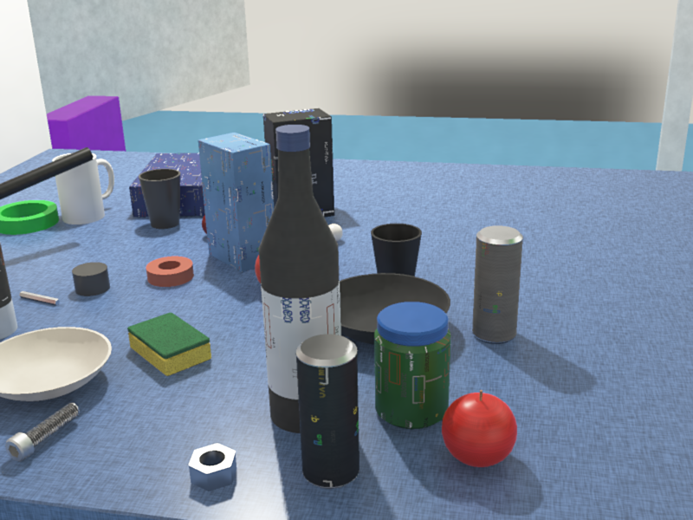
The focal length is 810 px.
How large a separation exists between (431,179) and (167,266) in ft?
1.95

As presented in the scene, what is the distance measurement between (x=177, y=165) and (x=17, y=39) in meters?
0.51

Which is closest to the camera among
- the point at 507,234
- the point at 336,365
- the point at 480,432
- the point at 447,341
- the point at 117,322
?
the point at 336,365

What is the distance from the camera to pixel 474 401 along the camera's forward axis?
0.75 meters

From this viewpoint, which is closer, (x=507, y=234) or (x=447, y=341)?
(x=447, y=341)

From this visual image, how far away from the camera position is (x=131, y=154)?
1777 millimetres

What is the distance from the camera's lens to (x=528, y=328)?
1.01 metres

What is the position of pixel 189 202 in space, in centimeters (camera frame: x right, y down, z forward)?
(-27.0, -9.9, 139.7)

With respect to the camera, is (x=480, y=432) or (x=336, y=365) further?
(x=480, y=432)

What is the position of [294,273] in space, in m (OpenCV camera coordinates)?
(-0.048, 0.012, 0.746)

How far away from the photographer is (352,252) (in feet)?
4.08

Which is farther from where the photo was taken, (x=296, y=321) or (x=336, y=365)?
(x=296, y=321)

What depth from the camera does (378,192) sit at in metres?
1.50

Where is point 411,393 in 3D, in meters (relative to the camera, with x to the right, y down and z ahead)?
(0.063, 0.130, 0.794)

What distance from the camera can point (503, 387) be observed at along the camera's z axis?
88.4 cm

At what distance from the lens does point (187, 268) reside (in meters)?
1.15

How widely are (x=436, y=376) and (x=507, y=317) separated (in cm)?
19.7

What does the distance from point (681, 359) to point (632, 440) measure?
0.605 ft

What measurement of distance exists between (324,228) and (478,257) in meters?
0.26

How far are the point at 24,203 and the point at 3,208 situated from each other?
38mm

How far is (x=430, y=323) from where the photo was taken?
78.9 centimetres

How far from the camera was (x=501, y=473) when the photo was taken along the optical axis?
751mm

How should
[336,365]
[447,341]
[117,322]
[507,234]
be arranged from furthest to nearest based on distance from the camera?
[117,322] → [507,234] → [447,341] → [336,365]
